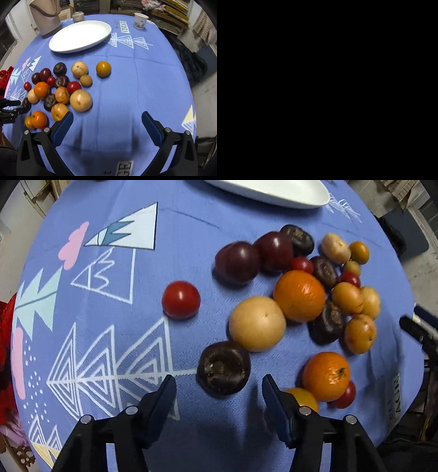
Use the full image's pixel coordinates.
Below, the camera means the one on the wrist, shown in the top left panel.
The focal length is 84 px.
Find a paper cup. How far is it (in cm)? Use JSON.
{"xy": [140, 21], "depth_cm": 27.9}
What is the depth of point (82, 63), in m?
0.20
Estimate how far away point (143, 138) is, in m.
0.14
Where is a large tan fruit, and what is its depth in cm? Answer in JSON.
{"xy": [81, 100], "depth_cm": 14.7}
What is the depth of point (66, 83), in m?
0.18
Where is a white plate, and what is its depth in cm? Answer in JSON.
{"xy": [65, 46], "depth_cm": 25.6}
